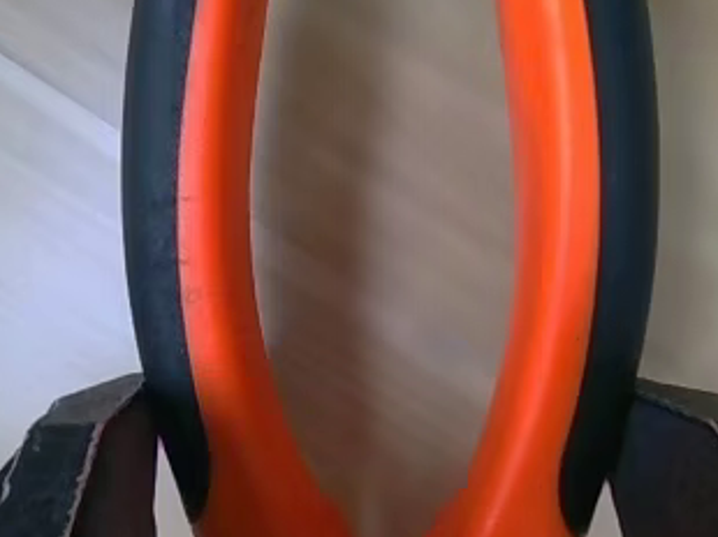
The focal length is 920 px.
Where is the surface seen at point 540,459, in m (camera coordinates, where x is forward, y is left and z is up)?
(0.086, -0.017, -0.018)

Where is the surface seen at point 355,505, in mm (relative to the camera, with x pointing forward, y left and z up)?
(116, 0, -30)

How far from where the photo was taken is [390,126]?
4.54 inches

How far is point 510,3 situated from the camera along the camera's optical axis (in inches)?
3.54

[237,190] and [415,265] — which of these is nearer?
[237,190]

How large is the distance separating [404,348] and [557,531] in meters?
0.034

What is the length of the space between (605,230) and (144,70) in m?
0.046

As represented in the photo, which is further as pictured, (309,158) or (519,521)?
(309,158)

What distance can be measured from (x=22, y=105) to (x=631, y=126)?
0.077m

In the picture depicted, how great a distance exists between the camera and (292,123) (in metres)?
0.117

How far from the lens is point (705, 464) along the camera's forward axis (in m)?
0.080

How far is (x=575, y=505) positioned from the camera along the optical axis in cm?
8.8

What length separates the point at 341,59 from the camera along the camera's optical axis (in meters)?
0.117

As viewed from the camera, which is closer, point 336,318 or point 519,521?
point 519,521

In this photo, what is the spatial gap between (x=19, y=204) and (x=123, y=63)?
23 millimetres

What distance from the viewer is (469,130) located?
11.4 cm

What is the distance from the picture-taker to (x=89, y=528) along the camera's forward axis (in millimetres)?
71

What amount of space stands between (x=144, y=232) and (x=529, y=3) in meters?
0.042

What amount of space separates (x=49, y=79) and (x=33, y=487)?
2.59 inches

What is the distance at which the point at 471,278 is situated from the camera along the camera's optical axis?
11.5 cm

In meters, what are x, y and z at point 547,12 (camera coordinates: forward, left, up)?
(0.087, -0.017, 0.024)
